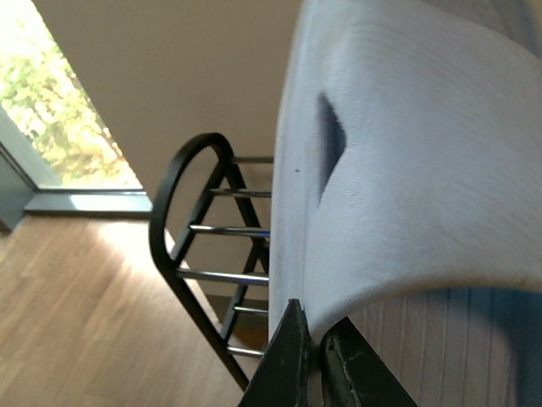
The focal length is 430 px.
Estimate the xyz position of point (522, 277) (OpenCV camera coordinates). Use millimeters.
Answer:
(45, 13, 74)

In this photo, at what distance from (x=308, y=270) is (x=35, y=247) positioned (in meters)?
1.464

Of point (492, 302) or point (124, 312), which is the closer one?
point (492, 302)

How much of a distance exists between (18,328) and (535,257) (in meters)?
1.294

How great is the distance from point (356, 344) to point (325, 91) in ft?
0.200

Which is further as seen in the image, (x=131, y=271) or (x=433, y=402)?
(x=131, y=271)

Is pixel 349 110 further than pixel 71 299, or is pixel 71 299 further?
pixel 71 299

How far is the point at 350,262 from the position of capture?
0.259 ft

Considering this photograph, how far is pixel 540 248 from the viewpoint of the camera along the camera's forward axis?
7.7cm

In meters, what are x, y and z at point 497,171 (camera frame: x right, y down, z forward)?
(0.046, -0.007, 0.084)

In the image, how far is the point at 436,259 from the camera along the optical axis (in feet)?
0.241

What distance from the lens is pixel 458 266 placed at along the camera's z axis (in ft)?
0.239

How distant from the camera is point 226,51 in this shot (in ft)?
1.494

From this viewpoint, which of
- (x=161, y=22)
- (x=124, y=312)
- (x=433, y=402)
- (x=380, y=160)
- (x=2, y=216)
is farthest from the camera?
(x=2, y=216)

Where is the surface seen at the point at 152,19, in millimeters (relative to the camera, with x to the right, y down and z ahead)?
(-123, -192, 451)

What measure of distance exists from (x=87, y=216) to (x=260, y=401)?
1.453 m

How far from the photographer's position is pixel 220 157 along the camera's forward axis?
504mm

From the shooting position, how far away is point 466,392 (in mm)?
134

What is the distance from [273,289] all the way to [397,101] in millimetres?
56

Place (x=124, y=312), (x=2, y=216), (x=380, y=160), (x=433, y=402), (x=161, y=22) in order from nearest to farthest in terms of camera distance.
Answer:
(x=380, y=160)
(x=433, y=402)
(x=161, y=22)
(x=124, y=312)
(x=2, y=216)

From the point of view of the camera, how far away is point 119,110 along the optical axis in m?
0.555

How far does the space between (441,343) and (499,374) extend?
2.0 centimetres

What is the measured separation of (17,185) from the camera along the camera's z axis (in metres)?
1.477
